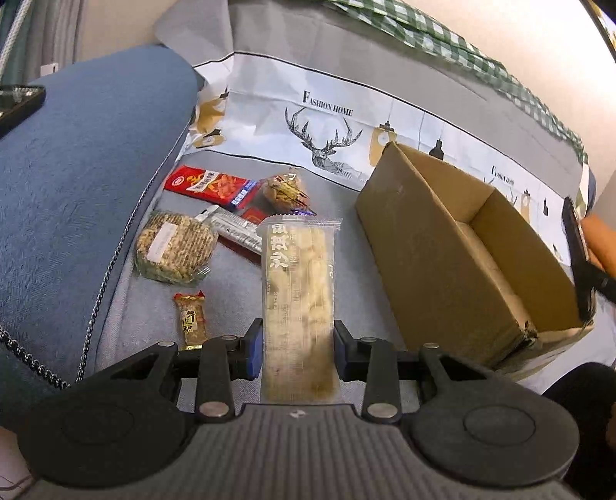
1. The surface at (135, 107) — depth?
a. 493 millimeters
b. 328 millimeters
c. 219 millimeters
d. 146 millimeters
c.
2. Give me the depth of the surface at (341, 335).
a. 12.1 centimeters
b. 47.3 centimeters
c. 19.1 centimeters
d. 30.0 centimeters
a.
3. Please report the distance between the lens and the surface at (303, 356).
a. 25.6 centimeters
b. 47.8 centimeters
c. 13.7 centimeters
c.
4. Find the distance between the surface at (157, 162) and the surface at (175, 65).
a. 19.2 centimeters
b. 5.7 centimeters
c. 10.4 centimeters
a.
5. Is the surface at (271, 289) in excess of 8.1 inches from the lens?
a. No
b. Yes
a.
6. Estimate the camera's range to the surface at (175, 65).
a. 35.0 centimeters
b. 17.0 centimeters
a.
